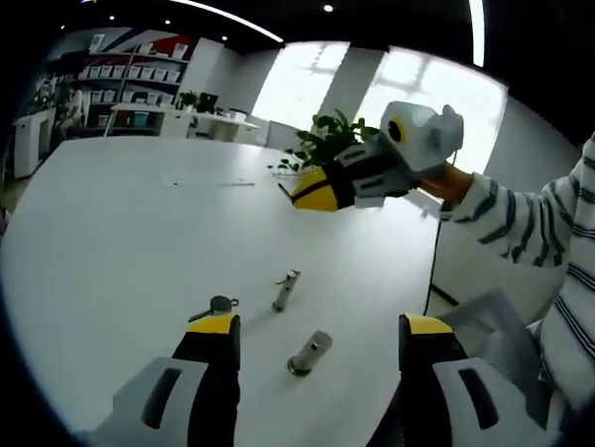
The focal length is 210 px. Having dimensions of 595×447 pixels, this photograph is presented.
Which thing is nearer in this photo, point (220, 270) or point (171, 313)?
point (171, 313)

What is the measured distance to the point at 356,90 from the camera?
2376 millimetres

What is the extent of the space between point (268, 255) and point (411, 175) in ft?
0.836

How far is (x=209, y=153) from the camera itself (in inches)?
30.79

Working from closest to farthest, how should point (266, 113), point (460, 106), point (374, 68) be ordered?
point (460, 106) → point (374, 68) → point (266, 113)

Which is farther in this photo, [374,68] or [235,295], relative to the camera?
[374,68]

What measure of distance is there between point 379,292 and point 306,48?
4333 millimetres

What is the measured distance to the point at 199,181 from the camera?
505 mm

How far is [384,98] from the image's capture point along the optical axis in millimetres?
2189

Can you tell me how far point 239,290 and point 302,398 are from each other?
0.514ft

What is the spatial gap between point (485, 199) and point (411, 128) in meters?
0.139

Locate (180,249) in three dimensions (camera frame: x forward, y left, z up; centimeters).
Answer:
(27.8, 17.8, -3.9)

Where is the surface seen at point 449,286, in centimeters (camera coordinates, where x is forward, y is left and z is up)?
(185.6, -175.1, -73.2)

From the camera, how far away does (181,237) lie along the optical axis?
0.301m

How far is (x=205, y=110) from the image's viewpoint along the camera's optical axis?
9.867ft

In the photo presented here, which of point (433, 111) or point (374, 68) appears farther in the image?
point (374, 68)

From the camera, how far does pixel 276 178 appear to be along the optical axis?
30.34 inches

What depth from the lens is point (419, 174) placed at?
18.1 cm

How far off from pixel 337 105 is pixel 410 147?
2.952 meters

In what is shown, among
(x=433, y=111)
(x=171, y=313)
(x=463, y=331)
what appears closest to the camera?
(x=433, y=111)

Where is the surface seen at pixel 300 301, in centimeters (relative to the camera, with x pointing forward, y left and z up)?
(28.0, -0.3, -11.0)

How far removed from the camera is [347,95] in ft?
8.106

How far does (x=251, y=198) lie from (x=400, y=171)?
1.328 feet
